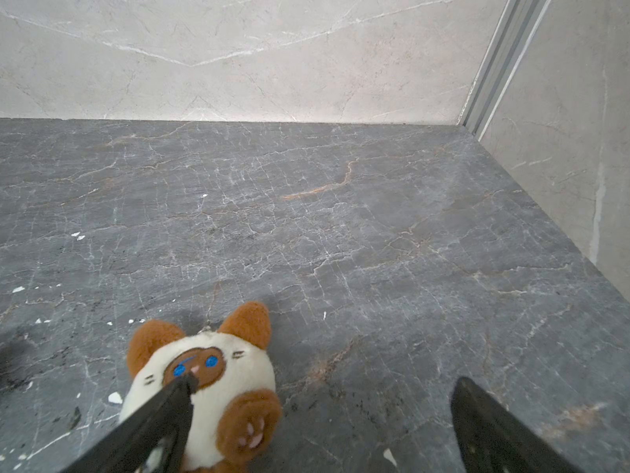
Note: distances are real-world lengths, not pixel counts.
[request] How far does point (590, 98) sit from point (40, 235)?
[reply] I get 22.5in.
[request] Where along the depth axis is point (40, 235), counting from the camera?
[reply] Estimated at 9.5in.
[request] Please compute the straight-line distance between point (47, 51) and point (188, 107).
[reply] approx 6.5in
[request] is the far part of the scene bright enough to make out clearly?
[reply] yes, it's evenly lit and easy to see, though the image is a little soft.
[request] If I drew a straight line from the plush cat near (226, 369) to point (427, 115), how long would it be?
[reply] Somewhere around 18.4in.
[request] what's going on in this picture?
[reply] a small white and brown stuffed animal with blue eyes is on a grey marble-look surface scattered with little white chips, with the dark gripper jaws at the bottom and pale stone-look walls behind.
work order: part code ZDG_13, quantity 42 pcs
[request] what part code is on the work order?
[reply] the part code is ZDG_13.
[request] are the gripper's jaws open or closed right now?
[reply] the jaws are open, with a wide gap between them.
